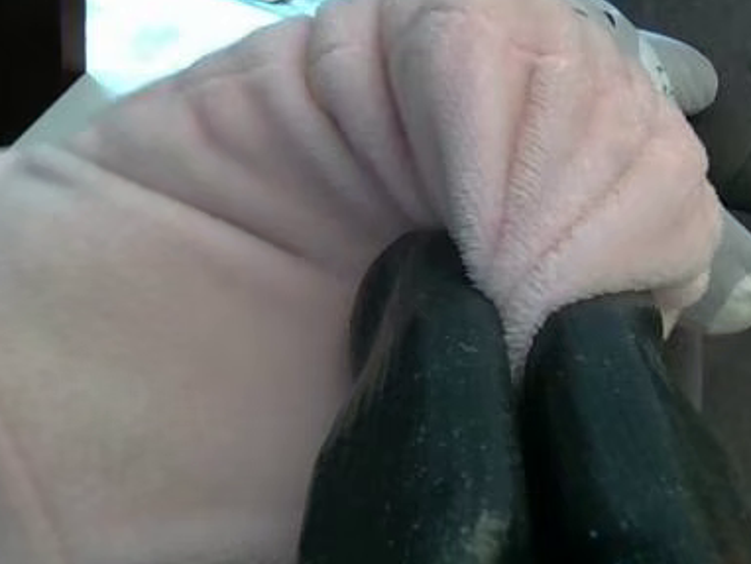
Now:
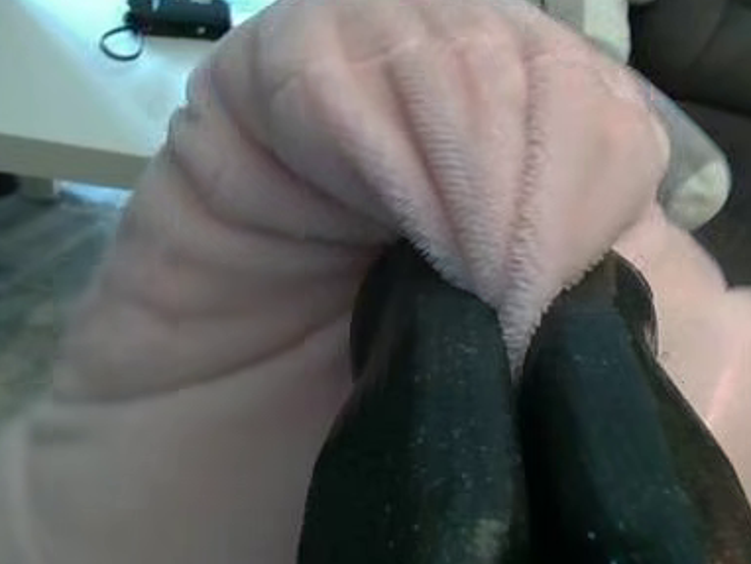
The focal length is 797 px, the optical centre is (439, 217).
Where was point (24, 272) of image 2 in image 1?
hidden
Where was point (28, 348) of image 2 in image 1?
hidden
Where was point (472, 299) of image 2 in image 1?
on the gripper
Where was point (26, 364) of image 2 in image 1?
hidden
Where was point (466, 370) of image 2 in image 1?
on the gripper
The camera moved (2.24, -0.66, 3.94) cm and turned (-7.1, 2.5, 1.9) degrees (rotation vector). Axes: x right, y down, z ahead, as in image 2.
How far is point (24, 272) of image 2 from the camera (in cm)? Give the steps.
In image 1: hidden, so can't triangulate
Depth by eye ≈ 107.0 cm
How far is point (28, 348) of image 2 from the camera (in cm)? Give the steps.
In image 1: hidden, so can't triangulate
Depth by eye ≈ 98.3 cm
